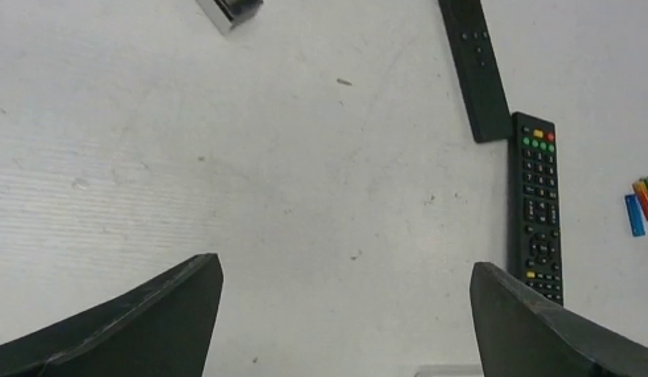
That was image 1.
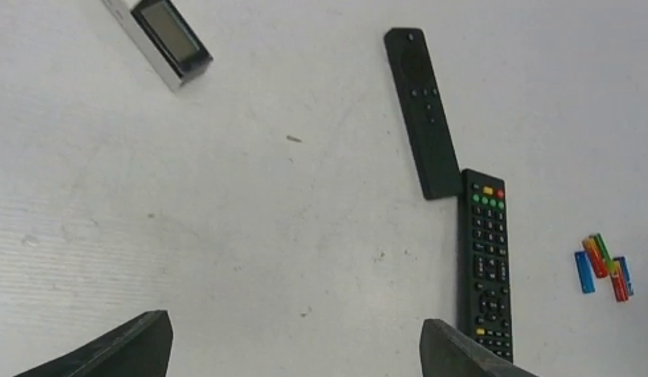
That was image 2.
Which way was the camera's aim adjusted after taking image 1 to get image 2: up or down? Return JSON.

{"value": "up"}

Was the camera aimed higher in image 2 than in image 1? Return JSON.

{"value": "yes"}

